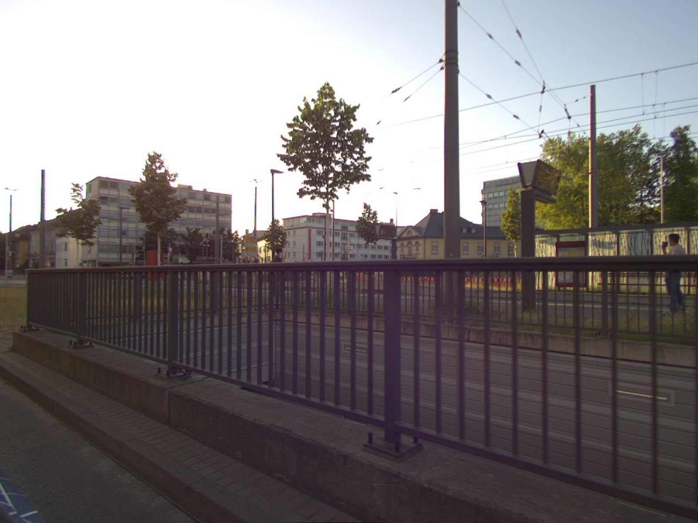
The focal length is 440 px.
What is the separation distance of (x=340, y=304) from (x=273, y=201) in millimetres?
6873

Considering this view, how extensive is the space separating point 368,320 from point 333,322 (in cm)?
97

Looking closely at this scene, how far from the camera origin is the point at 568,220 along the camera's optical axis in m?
56.3

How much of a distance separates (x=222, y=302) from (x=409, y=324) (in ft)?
28.1

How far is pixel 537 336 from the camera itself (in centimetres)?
683

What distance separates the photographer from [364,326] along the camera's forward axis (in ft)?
29.7

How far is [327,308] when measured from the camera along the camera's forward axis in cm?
1077

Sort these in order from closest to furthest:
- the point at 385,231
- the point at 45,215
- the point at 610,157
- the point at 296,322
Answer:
1. the point at 296,322
2. the point at 385,231
3. the point at 45,215
4. the point at 610,157

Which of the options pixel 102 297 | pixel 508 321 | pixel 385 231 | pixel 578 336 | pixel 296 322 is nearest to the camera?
pixel 102 297

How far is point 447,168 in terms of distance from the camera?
9721 mm

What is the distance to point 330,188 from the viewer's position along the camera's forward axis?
1195 cm

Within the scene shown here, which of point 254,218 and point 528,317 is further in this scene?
point 254,218

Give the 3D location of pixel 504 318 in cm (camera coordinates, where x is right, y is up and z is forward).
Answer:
(309, -111, 877)

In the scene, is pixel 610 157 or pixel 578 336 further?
pixel 610 157

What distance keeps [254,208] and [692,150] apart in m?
55.4

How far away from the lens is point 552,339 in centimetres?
666

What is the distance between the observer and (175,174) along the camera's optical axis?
60.6 ft

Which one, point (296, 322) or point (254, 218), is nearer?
point (296, 322)

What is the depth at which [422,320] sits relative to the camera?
8669 mm

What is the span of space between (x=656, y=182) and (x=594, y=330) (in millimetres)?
71334

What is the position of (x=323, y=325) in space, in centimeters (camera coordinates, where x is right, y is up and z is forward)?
(-60, -142, 991)

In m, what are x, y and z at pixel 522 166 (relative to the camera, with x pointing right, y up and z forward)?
(3.97, 2.12, 10.08)

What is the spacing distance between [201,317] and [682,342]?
1000 cm
